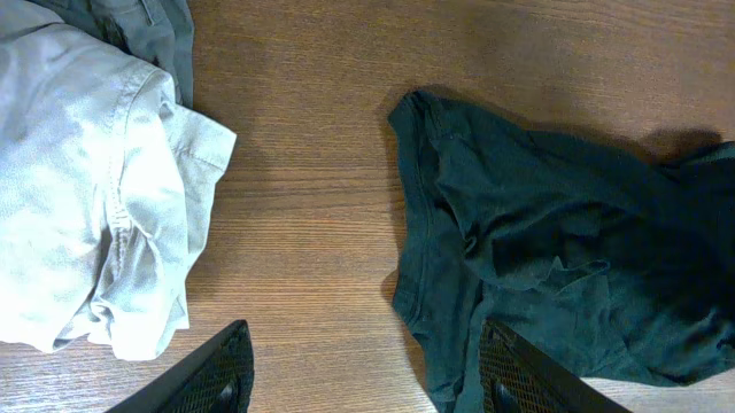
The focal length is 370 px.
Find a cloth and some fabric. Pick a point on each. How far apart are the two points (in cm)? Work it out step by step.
Cloth: pixel (116, 158), depth ≈ 19.0 cm
Fabric: pixel (146, 26), depth ≈ 21.3 cm
Offset across the image ≈ 7.9 cm
Depth offset = 21.3 − 19.0 = 2.3 cm
Distance = √(offset across the image² + depth offset²) = √(7.9² + 2.3²) = 8.2 cm
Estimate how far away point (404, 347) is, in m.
0.302
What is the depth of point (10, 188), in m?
0.175
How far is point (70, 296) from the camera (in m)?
0.192
